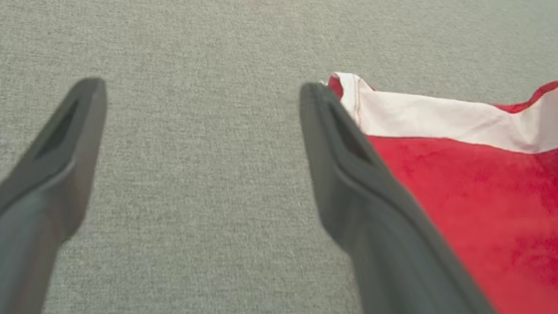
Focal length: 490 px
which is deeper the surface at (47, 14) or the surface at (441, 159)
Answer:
the surface at (441, 159)
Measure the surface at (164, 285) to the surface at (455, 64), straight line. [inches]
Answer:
12.4 inches
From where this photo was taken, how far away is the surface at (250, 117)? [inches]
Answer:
11.6 inches
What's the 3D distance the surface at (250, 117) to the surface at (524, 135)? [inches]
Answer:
8.0 inches
